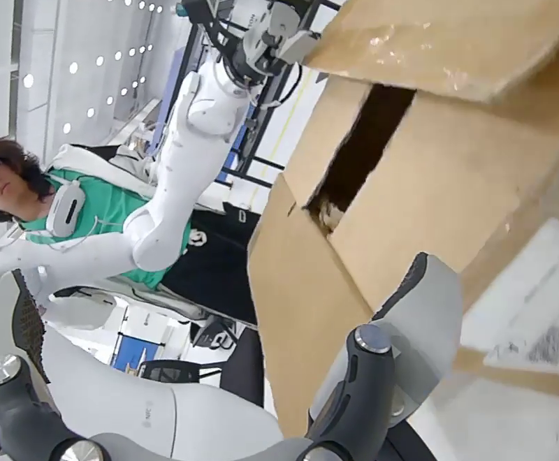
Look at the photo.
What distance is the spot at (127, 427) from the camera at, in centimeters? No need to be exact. 39cm
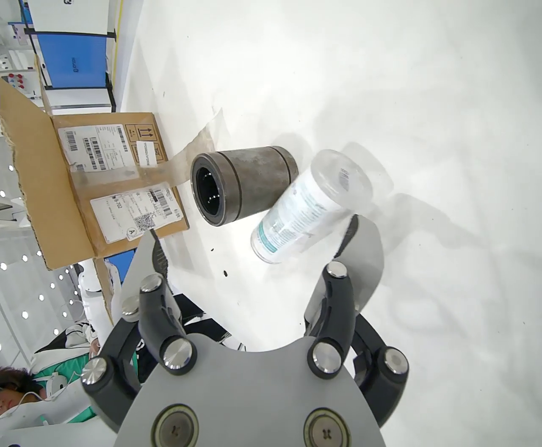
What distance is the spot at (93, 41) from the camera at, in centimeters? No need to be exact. 285cm
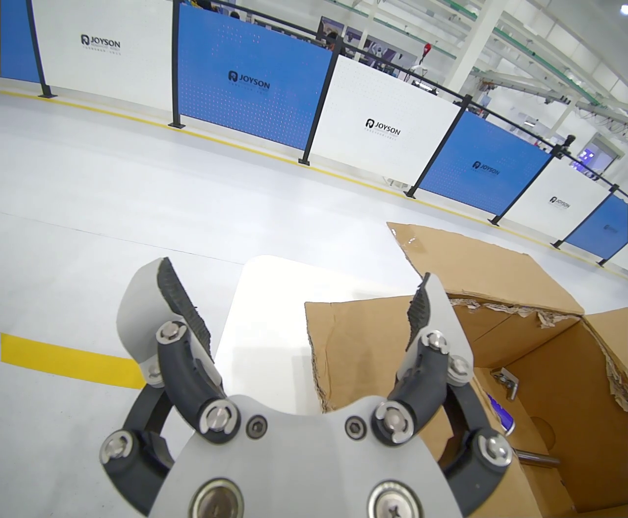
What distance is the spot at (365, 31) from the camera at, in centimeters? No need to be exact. 493cm
